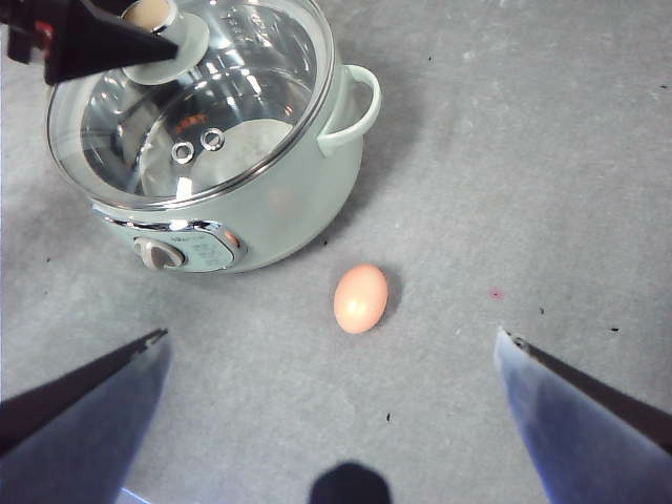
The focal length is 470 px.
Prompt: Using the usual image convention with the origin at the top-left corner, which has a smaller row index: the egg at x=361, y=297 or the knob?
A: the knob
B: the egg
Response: A

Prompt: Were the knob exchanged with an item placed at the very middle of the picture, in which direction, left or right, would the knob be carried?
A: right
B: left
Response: A

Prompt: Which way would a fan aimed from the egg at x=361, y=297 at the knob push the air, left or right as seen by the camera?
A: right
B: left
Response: B

